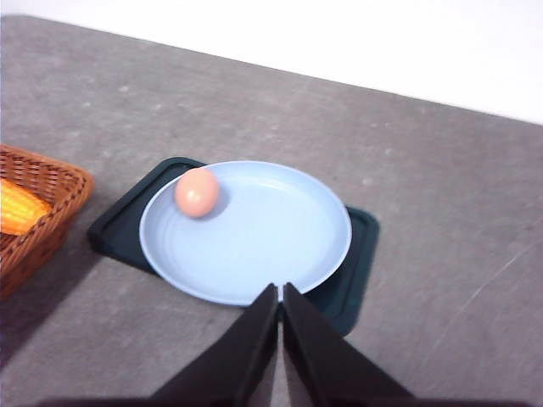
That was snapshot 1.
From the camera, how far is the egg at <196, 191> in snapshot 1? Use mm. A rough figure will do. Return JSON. {"answer_mm": 382}
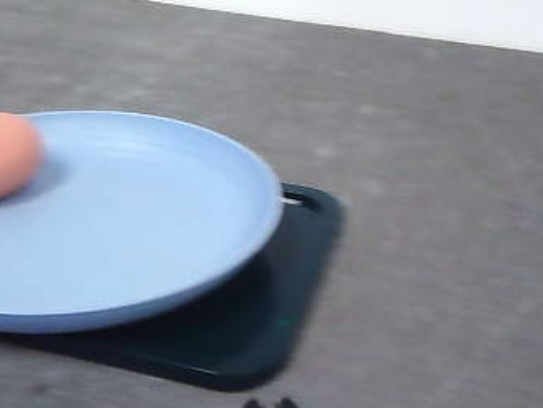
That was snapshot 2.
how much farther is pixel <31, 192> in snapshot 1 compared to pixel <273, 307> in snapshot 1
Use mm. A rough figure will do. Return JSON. {"answer_mm": 277}
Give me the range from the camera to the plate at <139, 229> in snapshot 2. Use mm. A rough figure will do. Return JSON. {"answer_mm": 377}
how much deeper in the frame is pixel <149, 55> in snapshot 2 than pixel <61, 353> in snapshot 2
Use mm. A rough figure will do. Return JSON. {"answer_mm": 323}
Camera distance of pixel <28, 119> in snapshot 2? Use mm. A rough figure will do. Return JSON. {"answer_mm": 434}
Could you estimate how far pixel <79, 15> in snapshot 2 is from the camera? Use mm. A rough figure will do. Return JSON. {"answer_mm": 712}
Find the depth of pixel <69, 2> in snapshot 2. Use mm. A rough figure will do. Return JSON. {"answer_mm": 747}
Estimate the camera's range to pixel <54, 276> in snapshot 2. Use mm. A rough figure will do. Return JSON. {"answer_mm": 339}
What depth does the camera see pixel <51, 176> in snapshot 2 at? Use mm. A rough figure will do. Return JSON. {"answer_mm": 412}
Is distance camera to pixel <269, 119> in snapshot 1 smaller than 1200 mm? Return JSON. {"answer": true}
